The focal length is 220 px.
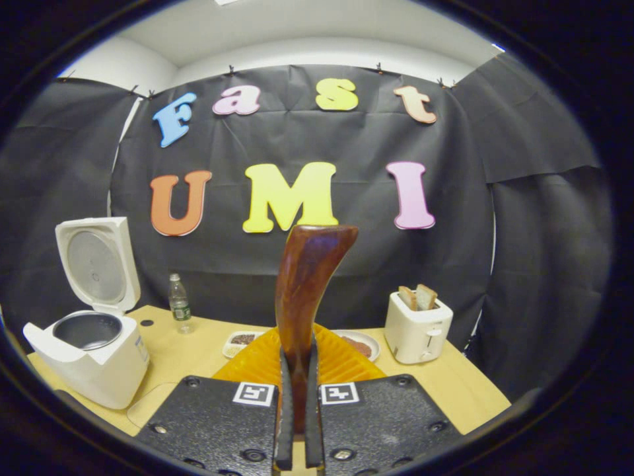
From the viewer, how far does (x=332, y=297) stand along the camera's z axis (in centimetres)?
74.3

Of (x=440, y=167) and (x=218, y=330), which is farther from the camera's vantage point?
(x=440, y=167)

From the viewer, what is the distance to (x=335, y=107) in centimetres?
76.2

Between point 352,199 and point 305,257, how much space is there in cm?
71.4

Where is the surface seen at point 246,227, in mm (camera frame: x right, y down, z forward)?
(-260, -44, 753)

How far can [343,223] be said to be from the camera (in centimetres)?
75.5

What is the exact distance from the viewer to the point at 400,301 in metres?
0.506

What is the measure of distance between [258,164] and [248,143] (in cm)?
12.7

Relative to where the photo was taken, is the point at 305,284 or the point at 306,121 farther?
the point at 306,121

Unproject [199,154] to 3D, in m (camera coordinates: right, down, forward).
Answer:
(-0.490, -0.414, 0.736)

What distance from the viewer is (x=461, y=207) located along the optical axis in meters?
0.731

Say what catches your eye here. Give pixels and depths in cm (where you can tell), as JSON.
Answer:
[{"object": "water bottle", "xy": [179, 305]}, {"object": "toaster", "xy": [419, 327], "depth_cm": 38.5}, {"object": "wooden spoon", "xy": [305, 291], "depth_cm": 8.3}, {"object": "rice cooker", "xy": [93, 347]}]

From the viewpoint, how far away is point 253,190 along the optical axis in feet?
2.498

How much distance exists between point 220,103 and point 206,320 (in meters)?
1.078

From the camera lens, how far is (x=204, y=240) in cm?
73.4

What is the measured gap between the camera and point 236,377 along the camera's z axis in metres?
0.069

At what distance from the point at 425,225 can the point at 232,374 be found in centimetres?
80.1

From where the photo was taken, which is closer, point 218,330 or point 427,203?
point 218,330
